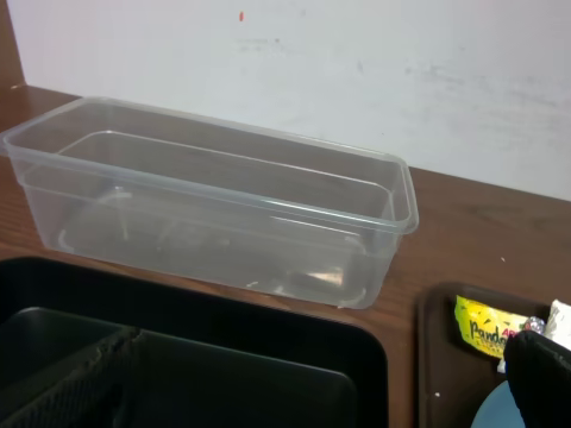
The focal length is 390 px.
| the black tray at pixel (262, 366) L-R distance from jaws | Left by 0.045 m |
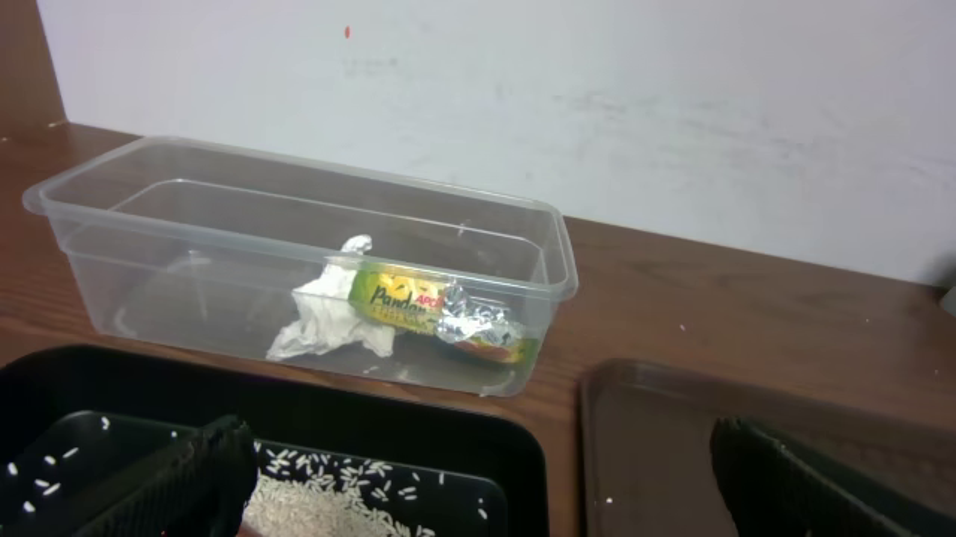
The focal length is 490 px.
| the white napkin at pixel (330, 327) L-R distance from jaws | Left by 0.094 m |
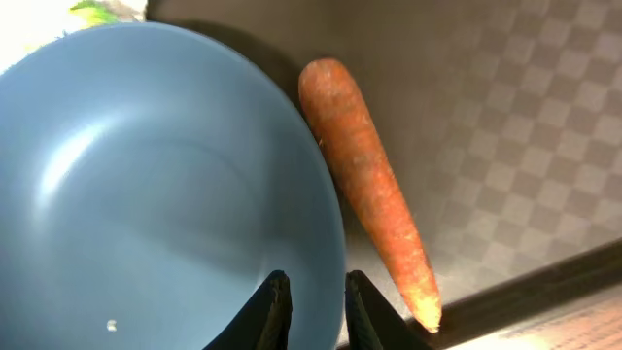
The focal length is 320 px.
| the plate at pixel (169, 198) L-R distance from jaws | Left by 0.067 m |
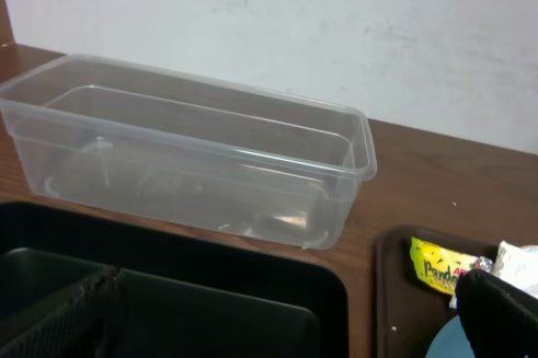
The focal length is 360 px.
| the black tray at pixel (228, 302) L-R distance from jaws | Left by 0.048 m |
